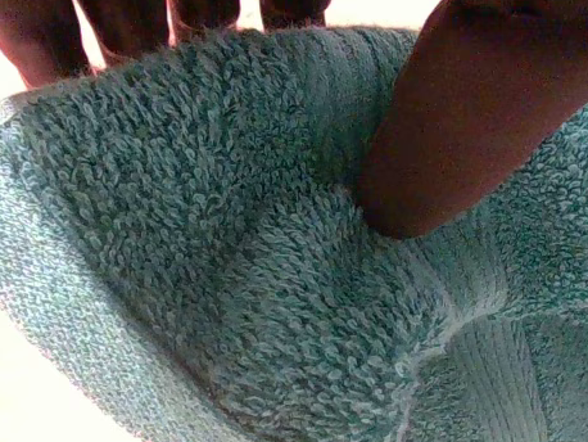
Prompt: How far would I have to move to get from the spot at pixel <108, 437> to the spot at pixel <82, 434> in a straight line? (Unit: inches)
Response: 1.3

Prompt: Depth of the spot at pixel <0, 420> from the viewer? (Unit: inches)
Response: 24.1

Prompt: If I drew a straight line from the spot at pixel <0, 420> to the spot at pixel <12, 67>, how long would it be? (Unit: inches)
Response: 17.4

Prompt: What's the depth of the spot at pixel <12, 67> in this frame? (Unit: inches)
Response: 23.9

Prompt: I'm checking: the spot at pixel <108, 437> further than 10 in from the camera? (Y/N)
Response: Y.

